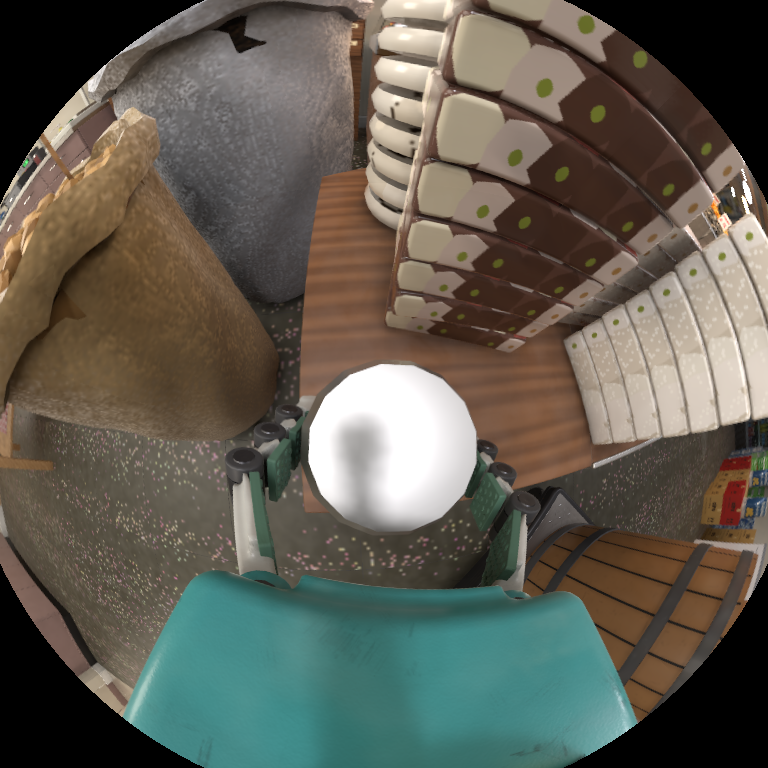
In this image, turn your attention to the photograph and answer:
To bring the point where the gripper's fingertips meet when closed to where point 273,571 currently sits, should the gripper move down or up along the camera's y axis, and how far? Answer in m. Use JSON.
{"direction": "down", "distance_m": 0.018}

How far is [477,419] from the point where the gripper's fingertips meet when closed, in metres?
0.156

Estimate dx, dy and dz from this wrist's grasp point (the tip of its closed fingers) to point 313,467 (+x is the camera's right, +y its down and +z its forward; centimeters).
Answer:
(-3.0, 0.3, -5.0)

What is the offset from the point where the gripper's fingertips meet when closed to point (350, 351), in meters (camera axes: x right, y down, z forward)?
(-0.037, -0.065, 0.123)

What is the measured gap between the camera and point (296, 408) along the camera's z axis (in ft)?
0.420

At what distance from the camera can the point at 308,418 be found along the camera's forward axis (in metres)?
0.110

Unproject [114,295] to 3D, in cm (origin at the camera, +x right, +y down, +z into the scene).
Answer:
(-25.7, -8.4, 13.4)

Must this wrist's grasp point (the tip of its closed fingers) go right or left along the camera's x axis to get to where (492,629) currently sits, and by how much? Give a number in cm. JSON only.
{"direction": "right", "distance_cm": 1.7}

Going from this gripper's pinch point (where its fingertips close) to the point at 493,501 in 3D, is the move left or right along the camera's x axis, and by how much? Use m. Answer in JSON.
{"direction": "right", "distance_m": 0.044}

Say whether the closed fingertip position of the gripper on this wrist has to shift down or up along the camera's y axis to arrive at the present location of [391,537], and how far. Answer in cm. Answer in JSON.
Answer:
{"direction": "down", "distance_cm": 40.8}

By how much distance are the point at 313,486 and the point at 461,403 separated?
0.243 ft

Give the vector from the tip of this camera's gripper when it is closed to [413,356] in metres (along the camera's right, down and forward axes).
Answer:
(0.030, -0.061, 0.128)

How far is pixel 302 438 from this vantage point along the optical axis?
0.358ft

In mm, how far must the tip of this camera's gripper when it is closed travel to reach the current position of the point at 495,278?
139

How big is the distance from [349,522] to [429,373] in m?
0.074

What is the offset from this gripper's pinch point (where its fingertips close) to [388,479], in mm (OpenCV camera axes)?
(0, 8, -48)

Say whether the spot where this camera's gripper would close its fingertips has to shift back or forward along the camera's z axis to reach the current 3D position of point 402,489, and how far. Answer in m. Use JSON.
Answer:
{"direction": "back", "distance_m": 0.049}

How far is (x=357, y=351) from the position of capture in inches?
10.63

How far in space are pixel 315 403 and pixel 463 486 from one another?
7.5cm

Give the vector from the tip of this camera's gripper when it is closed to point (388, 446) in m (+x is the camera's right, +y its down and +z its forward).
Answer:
(0.000, -0.005, -0.045)
